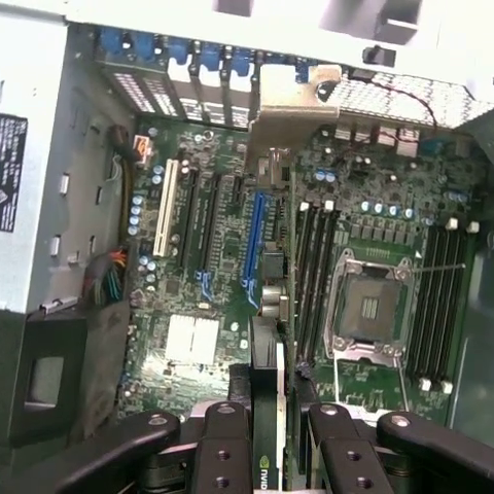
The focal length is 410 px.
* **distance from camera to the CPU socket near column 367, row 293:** 37.4 centimetres
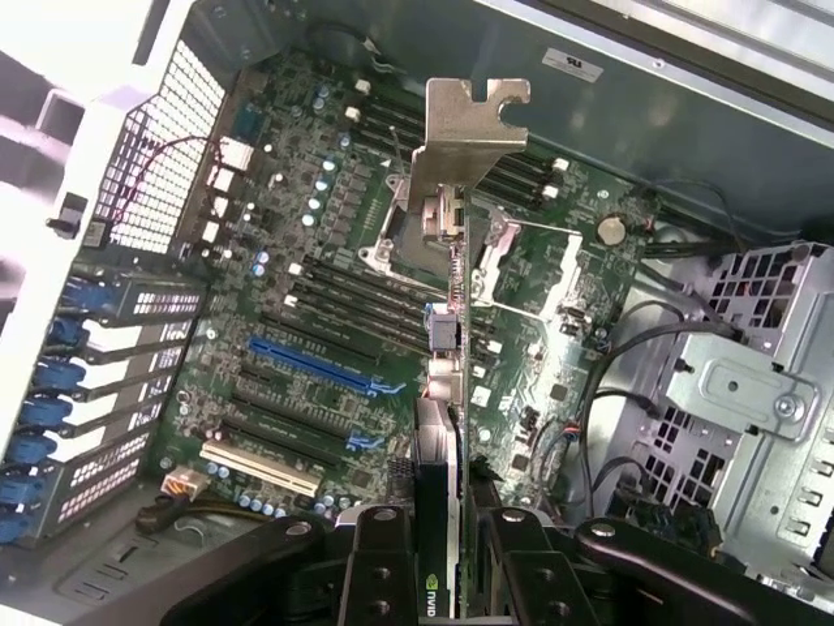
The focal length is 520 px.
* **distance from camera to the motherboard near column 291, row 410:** 37.1 centimetres
